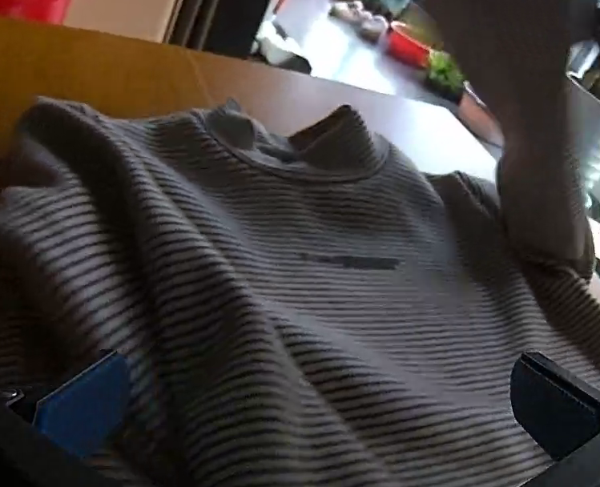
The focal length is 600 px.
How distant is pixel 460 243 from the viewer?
340mm

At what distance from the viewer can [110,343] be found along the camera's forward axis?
169mm

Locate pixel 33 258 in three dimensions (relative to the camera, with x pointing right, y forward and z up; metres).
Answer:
(-0.082, 0.173, -0.005)

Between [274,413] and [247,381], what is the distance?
0.013 meters

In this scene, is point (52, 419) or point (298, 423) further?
point (298, 423)

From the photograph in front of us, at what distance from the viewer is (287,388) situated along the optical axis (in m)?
0.174

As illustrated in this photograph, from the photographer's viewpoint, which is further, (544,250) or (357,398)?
(544,250)

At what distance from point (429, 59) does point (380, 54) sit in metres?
0.268

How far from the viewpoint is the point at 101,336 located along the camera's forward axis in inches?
6.63

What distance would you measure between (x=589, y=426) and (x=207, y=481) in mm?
99

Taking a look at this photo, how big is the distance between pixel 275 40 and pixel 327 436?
1894mm

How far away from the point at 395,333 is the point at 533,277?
0.130 metres

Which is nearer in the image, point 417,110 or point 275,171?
point 275,171

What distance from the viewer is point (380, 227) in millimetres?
316

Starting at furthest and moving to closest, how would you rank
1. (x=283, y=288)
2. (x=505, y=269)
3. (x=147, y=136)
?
(x=505, y=269)
(x=147, y=136)
(x=283, y=288)

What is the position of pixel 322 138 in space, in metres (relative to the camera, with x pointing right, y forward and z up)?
(0.013, 0.346, 0.061)

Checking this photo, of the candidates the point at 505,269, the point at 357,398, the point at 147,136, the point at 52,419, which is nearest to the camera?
the point at 52,419

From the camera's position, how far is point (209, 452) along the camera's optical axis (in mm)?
157

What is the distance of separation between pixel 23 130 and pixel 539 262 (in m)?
0.289

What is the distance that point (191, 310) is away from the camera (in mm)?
188

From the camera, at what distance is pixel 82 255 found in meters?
0.184

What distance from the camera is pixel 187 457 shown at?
0.159 m

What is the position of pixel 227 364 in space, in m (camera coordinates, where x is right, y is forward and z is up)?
(-0.022, 0.176, -0.036)
